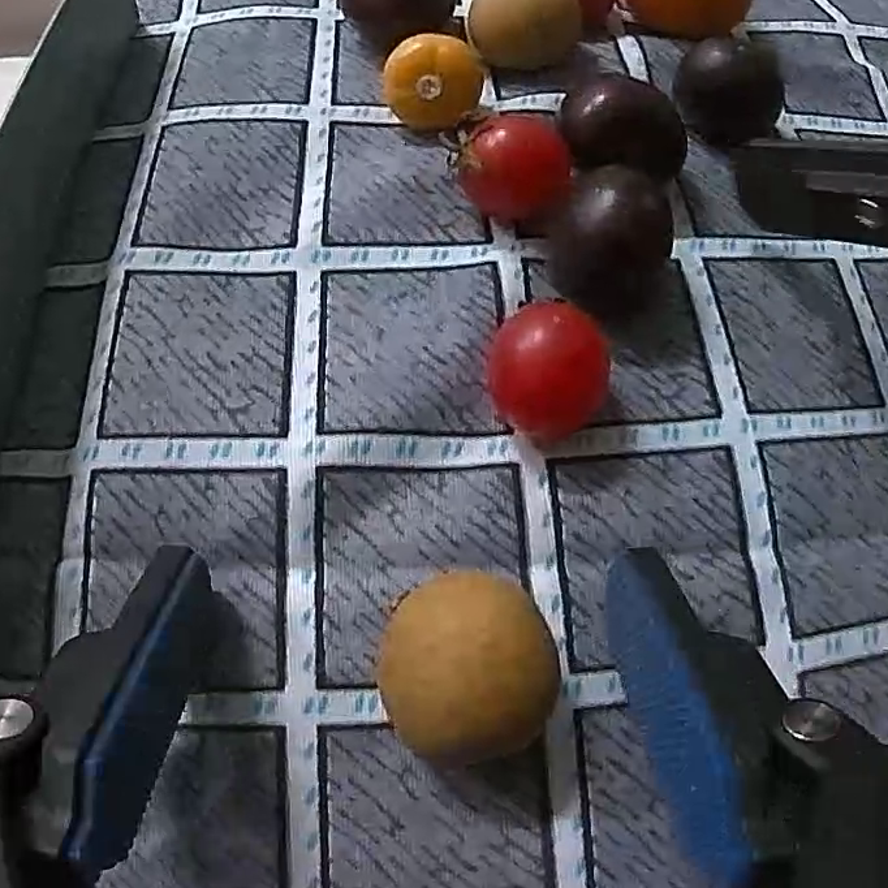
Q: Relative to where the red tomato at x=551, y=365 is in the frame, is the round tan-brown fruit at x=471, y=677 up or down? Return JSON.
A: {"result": "down"}
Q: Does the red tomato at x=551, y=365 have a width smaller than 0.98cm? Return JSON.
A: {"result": false}
